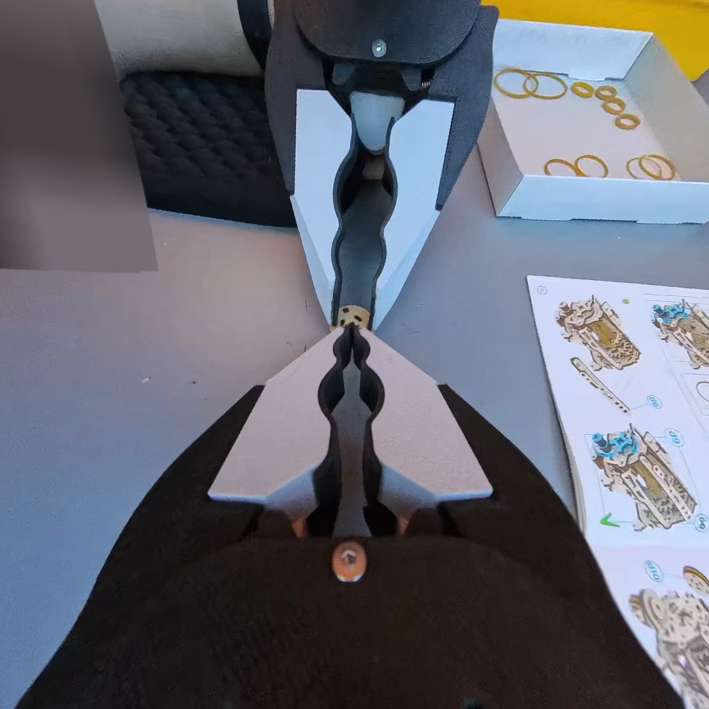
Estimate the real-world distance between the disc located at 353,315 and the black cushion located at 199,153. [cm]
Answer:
14.6 cm
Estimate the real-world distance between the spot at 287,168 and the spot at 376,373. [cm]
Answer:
10.4 cm
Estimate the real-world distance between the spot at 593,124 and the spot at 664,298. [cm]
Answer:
17.8 cm
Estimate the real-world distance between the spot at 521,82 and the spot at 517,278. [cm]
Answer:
22.3 cm
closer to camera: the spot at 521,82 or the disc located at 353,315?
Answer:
the disc located at 353,315
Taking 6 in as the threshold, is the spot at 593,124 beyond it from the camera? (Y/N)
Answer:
Y
